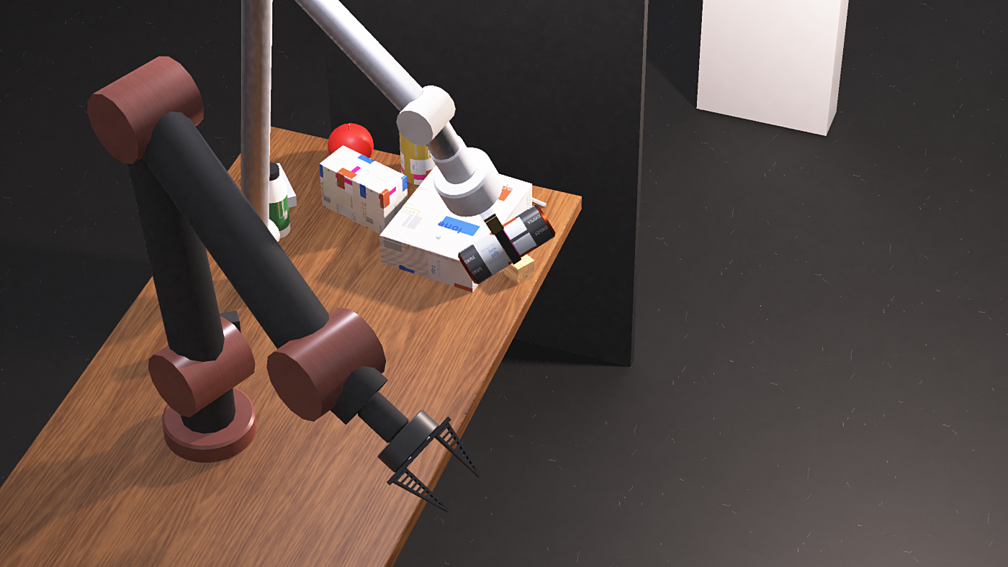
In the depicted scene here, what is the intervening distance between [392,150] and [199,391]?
111.0 cm

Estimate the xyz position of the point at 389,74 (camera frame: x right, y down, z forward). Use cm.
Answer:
(-14.8, -27.2, 298.1)

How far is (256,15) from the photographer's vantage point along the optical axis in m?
3.149

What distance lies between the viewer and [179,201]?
2.912 meters

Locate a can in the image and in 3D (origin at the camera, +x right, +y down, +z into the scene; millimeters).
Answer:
(493,254), at (-15, -41, 3187)

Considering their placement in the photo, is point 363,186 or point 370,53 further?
point 363,186

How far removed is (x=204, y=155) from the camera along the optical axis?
2917 mm

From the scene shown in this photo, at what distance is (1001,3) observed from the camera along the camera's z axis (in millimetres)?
5199

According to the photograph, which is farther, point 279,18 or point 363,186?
point 279,18

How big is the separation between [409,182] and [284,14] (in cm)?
157.4

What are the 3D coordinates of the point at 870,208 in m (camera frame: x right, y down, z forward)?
(0.747, -0.153, 4.667)

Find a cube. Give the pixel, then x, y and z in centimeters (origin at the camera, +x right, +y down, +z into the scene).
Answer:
(520, 270), at (2.6, -2.0, 352.5)

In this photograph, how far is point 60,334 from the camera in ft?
14.463

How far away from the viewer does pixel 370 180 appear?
359.5 centimetres

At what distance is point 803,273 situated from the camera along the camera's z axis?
452.2 cm

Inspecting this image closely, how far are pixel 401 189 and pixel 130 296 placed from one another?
1062 millimetres

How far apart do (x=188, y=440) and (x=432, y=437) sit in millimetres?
521

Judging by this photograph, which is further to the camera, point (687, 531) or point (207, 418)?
point (687, 531)

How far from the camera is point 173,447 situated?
10.720ft
